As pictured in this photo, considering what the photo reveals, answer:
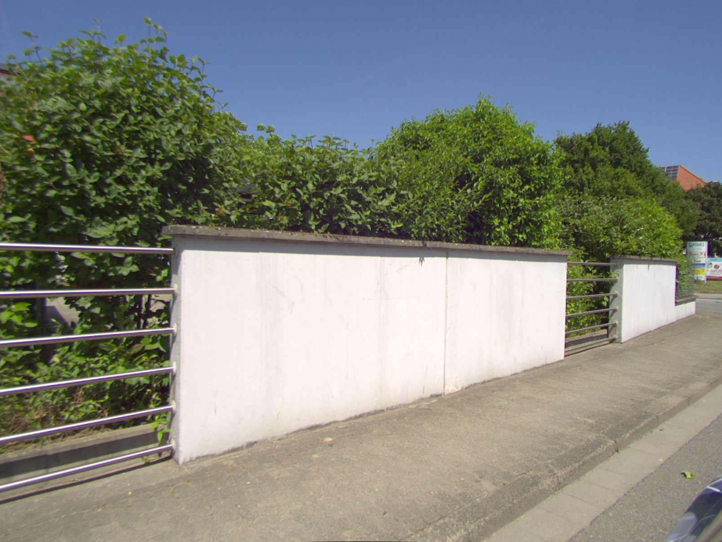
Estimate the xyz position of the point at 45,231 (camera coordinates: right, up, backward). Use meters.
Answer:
(-2.25, 0.27, -3.18)

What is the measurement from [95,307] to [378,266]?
228 centimetres

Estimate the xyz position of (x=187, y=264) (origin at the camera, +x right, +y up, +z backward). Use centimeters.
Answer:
(-117, 4, -304)

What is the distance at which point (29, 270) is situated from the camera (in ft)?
10.9

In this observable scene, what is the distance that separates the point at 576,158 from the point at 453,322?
32.0 metres

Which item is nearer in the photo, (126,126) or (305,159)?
(126,126)

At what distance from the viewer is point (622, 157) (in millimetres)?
35578

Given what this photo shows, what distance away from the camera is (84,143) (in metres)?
3.22

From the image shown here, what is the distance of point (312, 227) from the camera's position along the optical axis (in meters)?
3.96

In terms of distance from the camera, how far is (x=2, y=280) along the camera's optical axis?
3.35 meters

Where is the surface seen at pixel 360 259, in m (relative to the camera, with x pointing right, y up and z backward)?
(0.00, 0.11, -4.02)

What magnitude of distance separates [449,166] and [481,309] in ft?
5.33

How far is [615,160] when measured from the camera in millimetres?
35460

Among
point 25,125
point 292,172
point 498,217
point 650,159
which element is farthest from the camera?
point 650,159

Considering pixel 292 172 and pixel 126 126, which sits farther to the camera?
pixel 292 172

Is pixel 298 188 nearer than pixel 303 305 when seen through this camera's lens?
No

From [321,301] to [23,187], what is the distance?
2.23m

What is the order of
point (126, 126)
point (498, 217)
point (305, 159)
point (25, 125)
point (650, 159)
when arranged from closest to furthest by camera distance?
point (25, 125) < point (126, 126) < point (305, 159) < point (498, 217) < point (650, 159)

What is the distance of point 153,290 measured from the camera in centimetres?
345

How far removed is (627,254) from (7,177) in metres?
8.82

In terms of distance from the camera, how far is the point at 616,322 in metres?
8.14

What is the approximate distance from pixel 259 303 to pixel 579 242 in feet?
28.8

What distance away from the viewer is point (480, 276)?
512 cm
